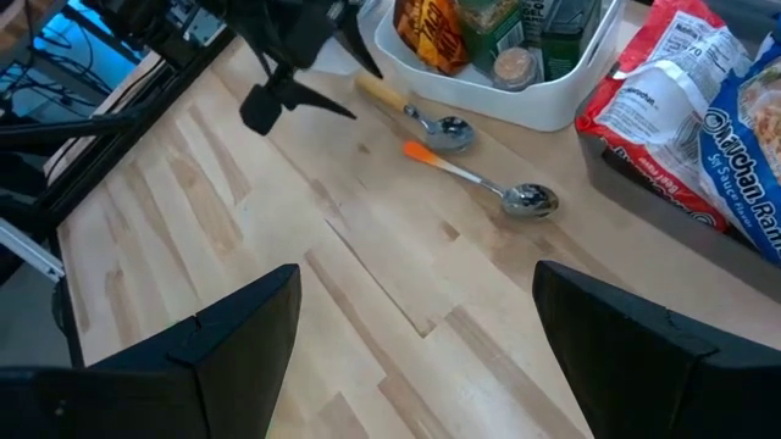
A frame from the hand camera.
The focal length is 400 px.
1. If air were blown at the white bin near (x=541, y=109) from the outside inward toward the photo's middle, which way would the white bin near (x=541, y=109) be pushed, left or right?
left
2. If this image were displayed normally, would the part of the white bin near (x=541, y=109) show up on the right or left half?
right
